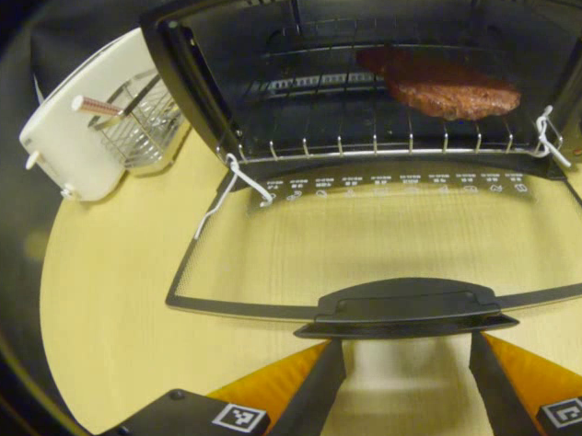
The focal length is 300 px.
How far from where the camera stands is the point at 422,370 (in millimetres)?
155

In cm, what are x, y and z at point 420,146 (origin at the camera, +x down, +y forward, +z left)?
(-6.2, 19.7, -9.4)

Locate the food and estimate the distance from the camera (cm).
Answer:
(444,89), 15.6 cm

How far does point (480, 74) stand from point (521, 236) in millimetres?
145

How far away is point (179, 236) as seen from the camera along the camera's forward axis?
0.282 metres

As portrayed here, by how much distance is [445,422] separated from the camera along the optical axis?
129 millimetres

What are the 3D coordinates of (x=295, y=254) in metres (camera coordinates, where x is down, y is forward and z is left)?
(0.031, 0.226, -0.002)

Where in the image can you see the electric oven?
[325, 40]

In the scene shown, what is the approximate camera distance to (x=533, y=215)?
0.570 feet

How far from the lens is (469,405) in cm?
12.9

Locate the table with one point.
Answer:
(103, 315)

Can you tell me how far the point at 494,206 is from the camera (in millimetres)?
191

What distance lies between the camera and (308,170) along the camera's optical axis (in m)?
0.261

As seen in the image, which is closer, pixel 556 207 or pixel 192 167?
pixel 556 207

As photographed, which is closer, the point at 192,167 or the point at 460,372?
the point at 460,372

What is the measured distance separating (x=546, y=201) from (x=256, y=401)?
25.8 centimetres

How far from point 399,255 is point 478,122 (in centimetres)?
12.9

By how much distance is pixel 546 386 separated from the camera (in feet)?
0.184

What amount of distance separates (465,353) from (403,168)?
0.575 ft

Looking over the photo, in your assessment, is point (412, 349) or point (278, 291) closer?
point (412, 349)
